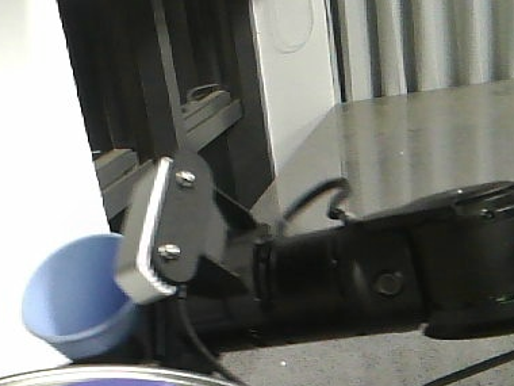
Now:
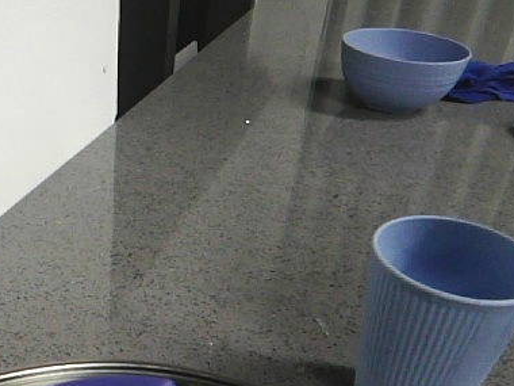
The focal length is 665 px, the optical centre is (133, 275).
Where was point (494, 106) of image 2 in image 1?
hidden
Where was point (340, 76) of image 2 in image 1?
hidden
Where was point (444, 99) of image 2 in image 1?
hidden
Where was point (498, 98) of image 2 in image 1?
hidden
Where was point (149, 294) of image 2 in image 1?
out of view
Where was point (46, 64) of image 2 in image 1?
hidden
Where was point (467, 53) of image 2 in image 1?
hidden
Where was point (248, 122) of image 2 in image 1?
hidden
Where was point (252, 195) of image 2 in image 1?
out of view
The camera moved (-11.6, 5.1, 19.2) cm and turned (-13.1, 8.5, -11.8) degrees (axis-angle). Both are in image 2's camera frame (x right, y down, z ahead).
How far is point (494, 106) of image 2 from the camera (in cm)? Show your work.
Same point in image 1: hidden, so can't triangulate
Estimated depth ≈ 86.0 cm
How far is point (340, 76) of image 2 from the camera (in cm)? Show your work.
Same point in image 1: hidden, so can't triangulate
Estimated depth ≈ 93.9 cm
